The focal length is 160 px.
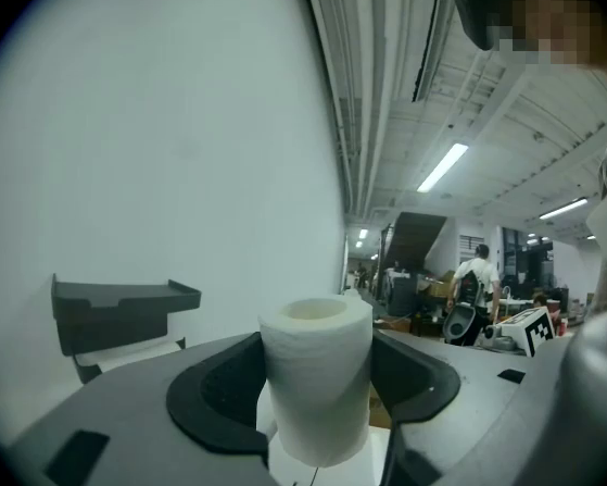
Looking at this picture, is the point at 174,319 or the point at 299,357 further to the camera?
the point at 174,319

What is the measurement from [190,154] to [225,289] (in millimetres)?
288

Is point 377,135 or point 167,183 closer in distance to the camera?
point 167,183

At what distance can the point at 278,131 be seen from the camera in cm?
52.0

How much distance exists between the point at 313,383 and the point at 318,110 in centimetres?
136.1

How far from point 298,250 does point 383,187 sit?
279.1 cm

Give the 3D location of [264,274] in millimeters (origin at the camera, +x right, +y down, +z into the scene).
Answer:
(-131, 104, 534)

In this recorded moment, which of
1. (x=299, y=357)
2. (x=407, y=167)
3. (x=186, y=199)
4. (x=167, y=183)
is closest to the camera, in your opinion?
(x=299, y=357)

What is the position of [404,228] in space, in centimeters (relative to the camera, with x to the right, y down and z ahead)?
(263.5, -39.9, 386.8)

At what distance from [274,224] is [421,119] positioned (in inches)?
82.69

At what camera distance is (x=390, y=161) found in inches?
85.82

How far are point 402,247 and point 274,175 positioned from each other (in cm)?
465.5

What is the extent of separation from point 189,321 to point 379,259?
5.44 m

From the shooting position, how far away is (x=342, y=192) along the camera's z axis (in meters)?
2.81

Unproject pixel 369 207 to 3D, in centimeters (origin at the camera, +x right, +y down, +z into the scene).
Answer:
(154.7, -85.9, 365.5)

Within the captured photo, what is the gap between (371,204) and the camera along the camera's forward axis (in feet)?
11.82

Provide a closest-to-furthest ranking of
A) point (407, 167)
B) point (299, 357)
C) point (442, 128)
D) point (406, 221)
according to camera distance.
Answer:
point (299, 357)
point (442, 128)
point (407, 167)
point (406, 221)

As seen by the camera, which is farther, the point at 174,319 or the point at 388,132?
the point at 388,132

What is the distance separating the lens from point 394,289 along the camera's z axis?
10.884 ft

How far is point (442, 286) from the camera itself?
2.76 meters

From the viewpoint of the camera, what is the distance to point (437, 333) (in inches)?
98.36

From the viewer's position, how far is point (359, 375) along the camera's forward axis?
0.206 feet

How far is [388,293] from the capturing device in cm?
356.7
